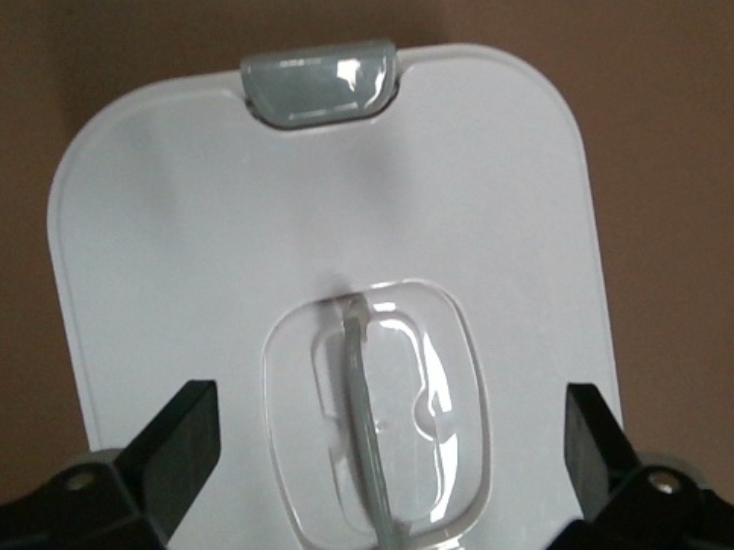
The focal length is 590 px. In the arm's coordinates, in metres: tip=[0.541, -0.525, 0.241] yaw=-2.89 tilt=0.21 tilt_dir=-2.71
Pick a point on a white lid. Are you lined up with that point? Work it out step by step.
White lid: pixel (439, 201)
Spot straight below the gripper: (360, 322)
Error right in the image ≈ 0.037 m
Error up in the image ≈ 0.052 m
Image right, in the arm's axes = (cos(yaw), sin(yaw)) = (cos(-2.89), sin(-2.89)) = (-0.969, -0.249)
Image up, in the arm's axes = (-sin(yaw), cos(yaw)) = (0.249, -0.969)
Move = error right * image right + error up * image up = 0.037 * (-0.969, -0.249) + 0.052 * (0.249, -0.969) = (-0.023, -0.060) m
New position = tip + move = (0.541, -0.525) + (-0.023, -0.060) = (0.518, -0.585) m
Distance to move = sqrt((-0.023)^2 + (-0.060)^2) = 0.064 m
Lined up (within 0.02 m)? 0.064 >= 0.02, so no
